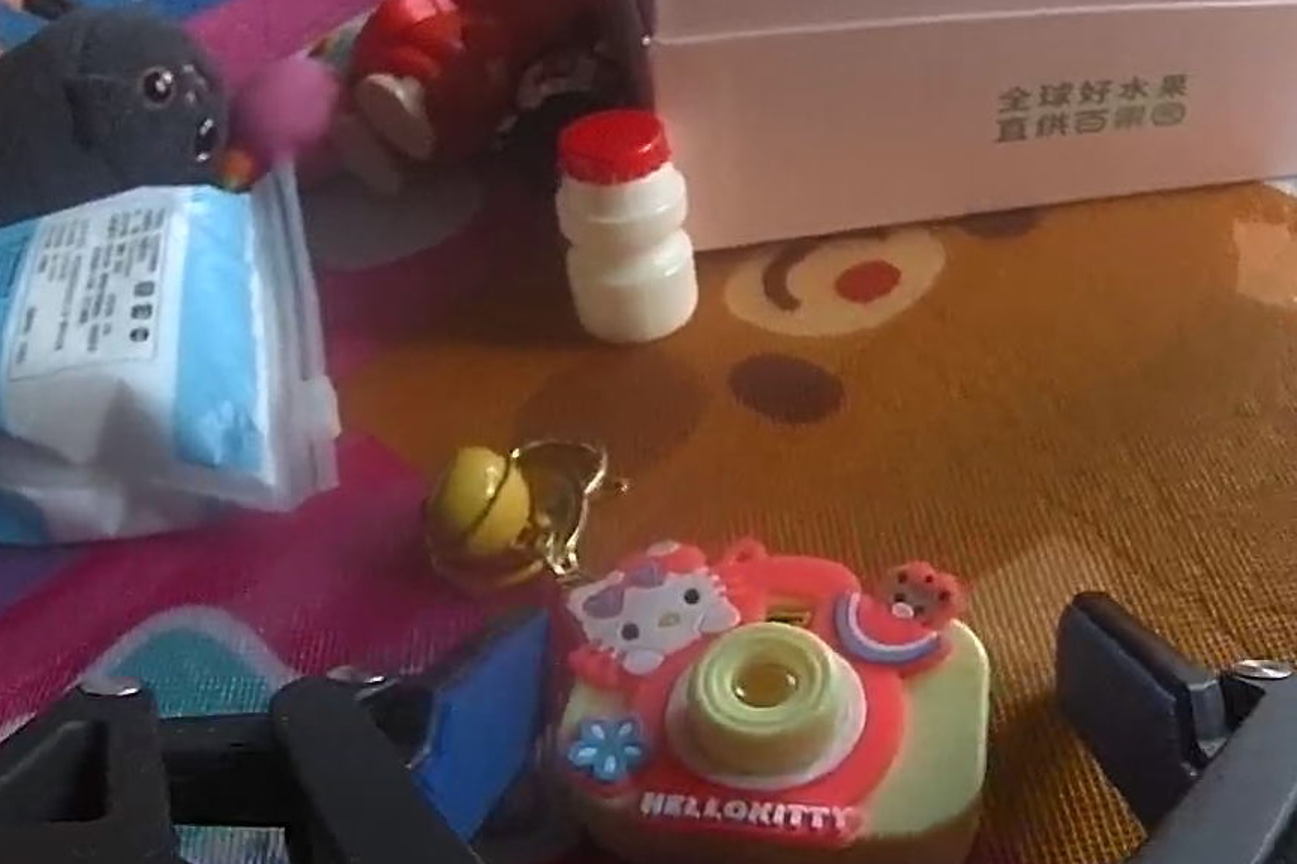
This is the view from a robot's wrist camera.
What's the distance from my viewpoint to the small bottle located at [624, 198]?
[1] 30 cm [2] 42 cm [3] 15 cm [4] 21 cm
4

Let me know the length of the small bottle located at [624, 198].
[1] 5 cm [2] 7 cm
1

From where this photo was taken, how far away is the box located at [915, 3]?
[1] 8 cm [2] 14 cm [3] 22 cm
3

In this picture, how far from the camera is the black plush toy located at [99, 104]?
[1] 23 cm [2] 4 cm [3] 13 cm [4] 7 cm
1

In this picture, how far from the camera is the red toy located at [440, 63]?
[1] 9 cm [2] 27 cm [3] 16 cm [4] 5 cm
2

